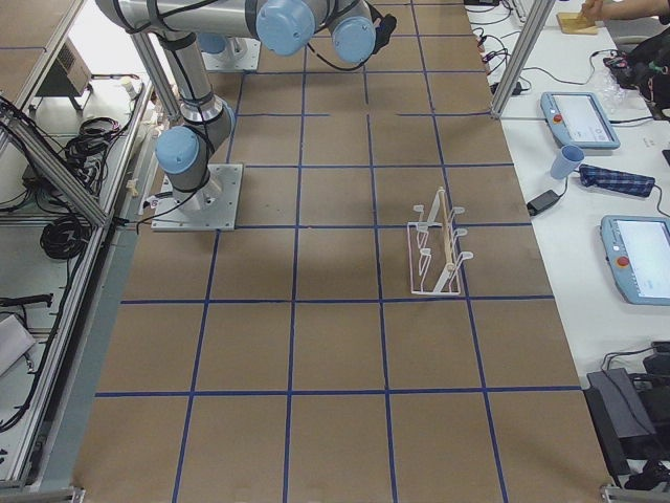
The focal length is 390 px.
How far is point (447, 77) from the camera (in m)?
1.521
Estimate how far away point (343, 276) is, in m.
1.100
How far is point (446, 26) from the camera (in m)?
1.698
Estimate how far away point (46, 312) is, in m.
1.738
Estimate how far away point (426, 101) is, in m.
1.452
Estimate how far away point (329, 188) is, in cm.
125.7
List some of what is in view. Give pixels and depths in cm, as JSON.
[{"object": "blue cup on desk", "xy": [570, 156], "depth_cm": 130.8}, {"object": "white wire cup rack", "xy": [436, 259], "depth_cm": 111.8}, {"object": "blue plaid folded umbrella", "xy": [642, 186], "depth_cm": 130.4}, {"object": "aluminium frame post", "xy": [517, 64], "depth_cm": 121.8}, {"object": "black power adapter", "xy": [548, 198], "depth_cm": 129.9}]
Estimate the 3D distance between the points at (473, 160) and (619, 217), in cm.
48.8
